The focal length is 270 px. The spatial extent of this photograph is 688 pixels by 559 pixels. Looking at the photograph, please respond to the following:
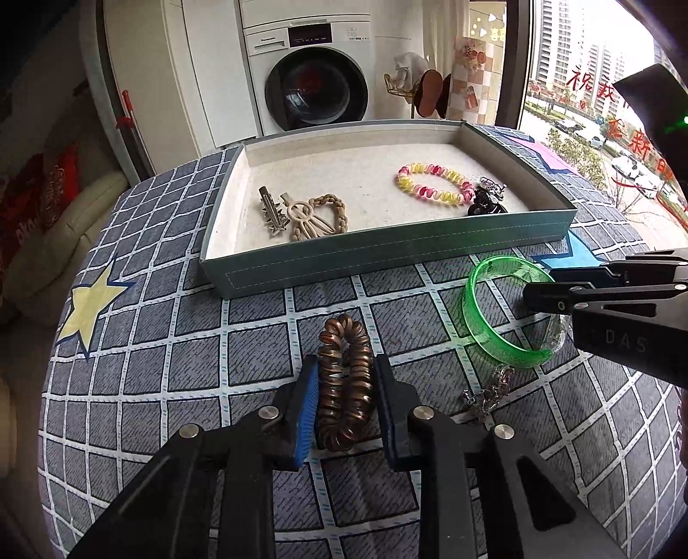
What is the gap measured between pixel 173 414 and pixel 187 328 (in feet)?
0.190

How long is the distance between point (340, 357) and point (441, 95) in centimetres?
123.7

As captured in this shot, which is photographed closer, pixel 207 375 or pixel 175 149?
pixel 207 375

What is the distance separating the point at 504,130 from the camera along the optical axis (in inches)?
14.42

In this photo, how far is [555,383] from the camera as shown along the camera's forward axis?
4.36 inches

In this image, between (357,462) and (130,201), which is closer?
(357,462)

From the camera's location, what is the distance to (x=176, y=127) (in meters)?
0.710

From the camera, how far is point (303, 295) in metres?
0.160

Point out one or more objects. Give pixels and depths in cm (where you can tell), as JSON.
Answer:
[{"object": "tray", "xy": [387, 254], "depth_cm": 15.7}, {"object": "bangle", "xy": [503, 318]}, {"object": "washing machine", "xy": [314, 86], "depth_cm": 90.6}, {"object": "metal clip", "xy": [271, 211], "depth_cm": 20.1}, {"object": "small silver chain", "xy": [486, 391]}, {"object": "brown spiral hair tie", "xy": [346, 366]}]

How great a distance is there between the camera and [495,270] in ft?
0.532

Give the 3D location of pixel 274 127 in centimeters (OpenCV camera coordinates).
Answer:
(-36.1, -83.5, 110.4)

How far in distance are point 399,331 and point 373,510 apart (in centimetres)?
9.3

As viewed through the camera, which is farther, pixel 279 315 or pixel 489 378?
pixel 279 315

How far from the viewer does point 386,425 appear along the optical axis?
79mm

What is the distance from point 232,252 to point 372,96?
133.6 centimetres

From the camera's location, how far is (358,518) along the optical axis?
8.5cm

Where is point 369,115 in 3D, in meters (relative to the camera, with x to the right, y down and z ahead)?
(0.116, -0.933, 1.163)

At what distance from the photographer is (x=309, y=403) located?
0.091 meters
